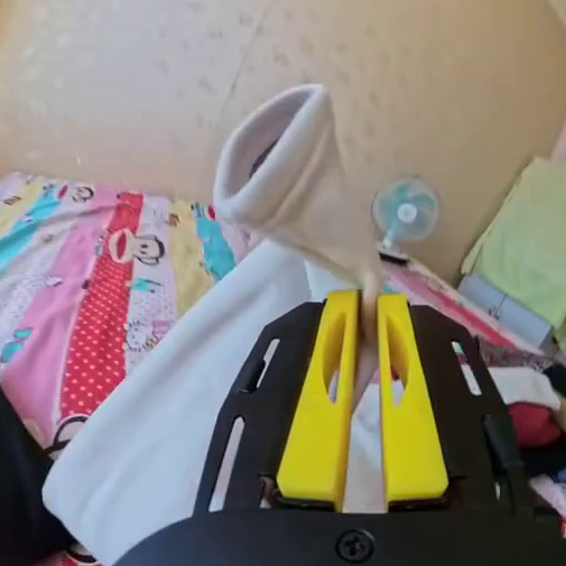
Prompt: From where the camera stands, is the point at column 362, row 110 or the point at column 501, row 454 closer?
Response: The closer one is the point at column 501, row 454.

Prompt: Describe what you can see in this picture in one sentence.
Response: A gripper with yellow fingers holds up a pale piece of fabric over a bed with a colourful cartoon-print cover, with a small fan and some other cloth items nearby.

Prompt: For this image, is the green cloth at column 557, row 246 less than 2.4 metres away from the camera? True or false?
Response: True.

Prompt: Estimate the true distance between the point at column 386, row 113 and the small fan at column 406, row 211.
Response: Estimated: 0.54 metres.

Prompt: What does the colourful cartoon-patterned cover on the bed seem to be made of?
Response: It seems to be made of soft printed fabric.

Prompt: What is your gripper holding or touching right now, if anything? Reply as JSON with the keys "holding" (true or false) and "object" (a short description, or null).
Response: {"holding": true, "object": "a piece of white or cream fabric"}

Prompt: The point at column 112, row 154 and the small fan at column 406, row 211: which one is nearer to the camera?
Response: The point at column 112, row 154 is the nearer one.

